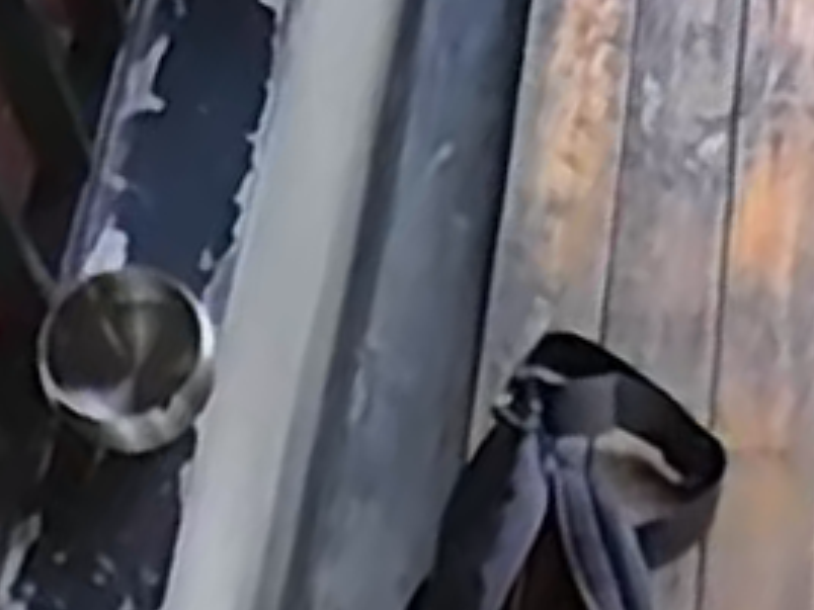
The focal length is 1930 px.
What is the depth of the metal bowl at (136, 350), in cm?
109.9
